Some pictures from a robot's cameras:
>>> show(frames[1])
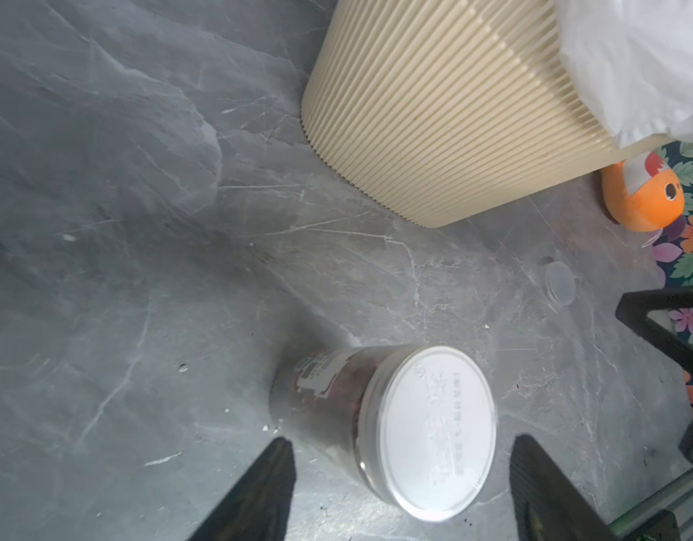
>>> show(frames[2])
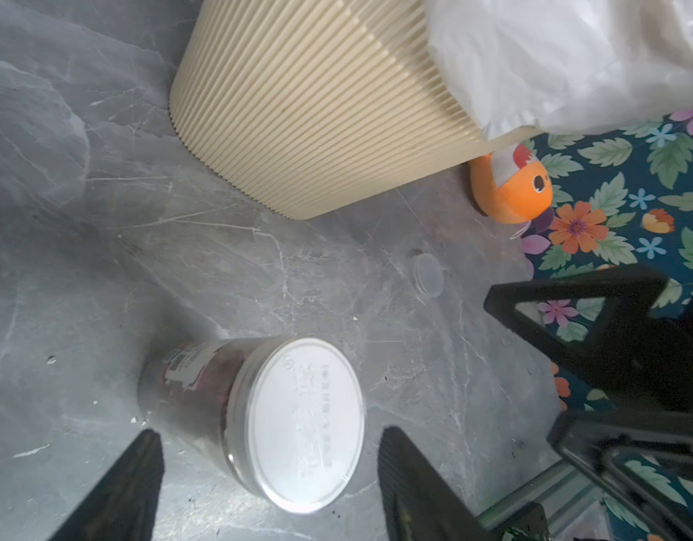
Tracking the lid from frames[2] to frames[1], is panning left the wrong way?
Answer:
yes
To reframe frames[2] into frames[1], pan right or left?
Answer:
left
